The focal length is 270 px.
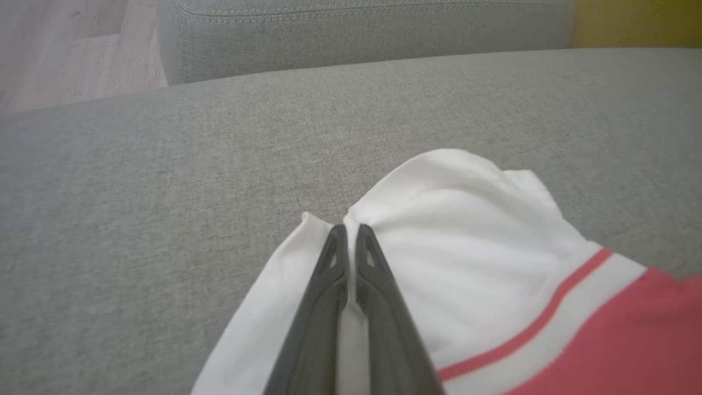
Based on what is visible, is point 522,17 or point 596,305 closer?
point 596,305

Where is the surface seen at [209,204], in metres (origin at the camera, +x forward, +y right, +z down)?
(0.112, -0.060, -0.002)

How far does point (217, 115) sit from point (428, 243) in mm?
125

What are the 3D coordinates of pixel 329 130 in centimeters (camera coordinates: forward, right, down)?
(13.8, -1.1, -4.1)

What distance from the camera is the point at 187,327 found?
0.089 meters

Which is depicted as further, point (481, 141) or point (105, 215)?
point (481, 141)

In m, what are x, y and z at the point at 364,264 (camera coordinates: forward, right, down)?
(0.086, 0.004, 0.018)

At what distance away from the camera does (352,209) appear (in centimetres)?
11.4

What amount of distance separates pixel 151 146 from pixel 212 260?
0.072m

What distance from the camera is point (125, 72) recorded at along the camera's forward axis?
25.96 inches

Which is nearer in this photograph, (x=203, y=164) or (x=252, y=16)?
(x=203, y=164)

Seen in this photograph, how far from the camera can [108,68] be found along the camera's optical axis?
66.2 centimetres

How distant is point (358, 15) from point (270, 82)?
0.609ft

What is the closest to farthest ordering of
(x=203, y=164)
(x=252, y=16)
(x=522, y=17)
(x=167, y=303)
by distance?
1. (x=167, y=303)
2. (x=203, y=164)
3. (x=252, y=16)
4. (x=522, y=17)

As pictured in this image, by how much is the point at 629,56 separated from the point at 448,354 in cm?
28.8

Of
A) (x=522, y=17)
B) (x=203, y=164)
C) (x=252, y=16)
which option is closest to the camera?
(x=203, y=164)

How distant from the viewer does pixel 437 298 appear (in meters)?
0.097

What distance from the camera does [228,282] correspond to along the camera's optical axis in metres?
0.096

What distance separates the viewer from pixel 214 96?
0.489ft

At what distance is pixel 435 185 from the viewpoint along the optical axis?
0.118 metres

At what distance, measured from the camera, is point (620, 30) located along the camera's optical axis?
1.201 ft

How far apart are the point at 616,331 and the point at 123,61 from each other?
1009mm

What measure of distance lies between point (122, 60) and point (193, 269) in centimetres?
90.4
